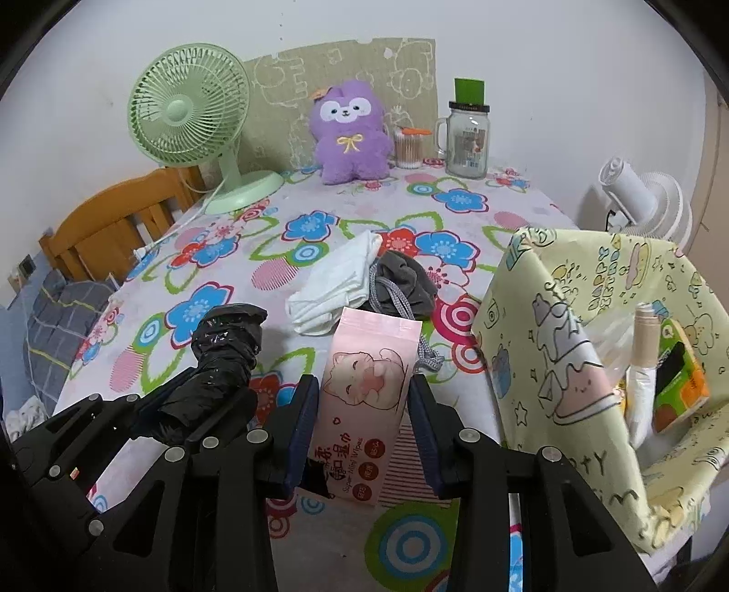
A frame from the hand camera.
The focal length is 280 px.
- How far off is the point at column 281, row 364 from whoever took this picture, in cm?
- 20.4 cm
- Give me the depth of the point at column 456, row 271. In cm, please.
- 25.7 cm
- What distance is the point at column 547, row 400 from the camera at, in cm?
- 9.5 cm
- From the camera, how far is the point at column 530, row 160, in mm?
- 508 mm
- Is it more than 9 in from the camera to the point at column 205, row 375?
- no
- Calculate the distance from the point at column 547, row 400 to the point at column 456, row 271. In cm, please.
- 18.0 cm
